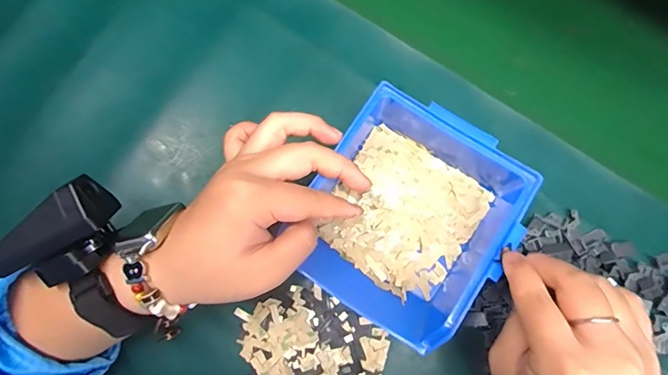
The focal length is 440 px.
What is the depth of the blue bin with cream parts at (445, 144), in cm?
30.2
